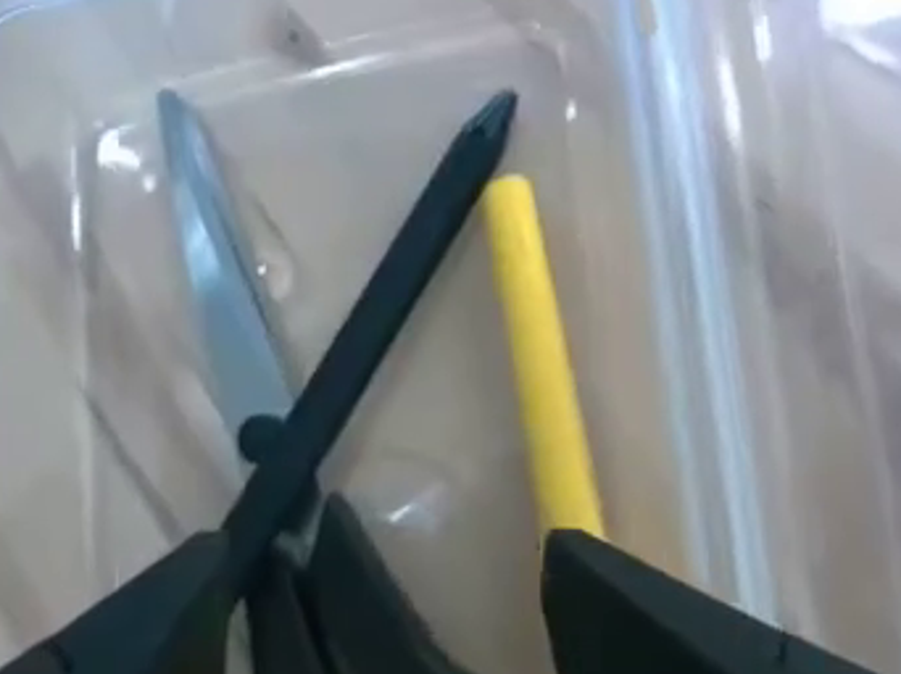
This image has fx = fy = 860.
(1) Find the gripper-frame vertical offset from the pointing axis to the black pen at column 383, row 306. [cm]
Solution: You'd move 2.2cm up.
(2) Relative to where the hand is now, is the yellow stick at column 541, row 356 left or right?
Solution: It's right for the yellow stick at column 541, row 356.
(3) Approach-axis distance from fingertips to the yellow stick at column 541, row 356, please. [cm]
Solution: 5.4cm or so.
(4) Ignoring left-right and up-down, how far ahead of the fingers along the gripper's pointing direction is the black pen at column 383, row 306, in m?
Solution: 0.064m in the pointing direction.
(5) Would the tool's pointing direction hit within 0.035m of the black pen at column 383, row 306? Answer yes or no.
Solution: Yes.
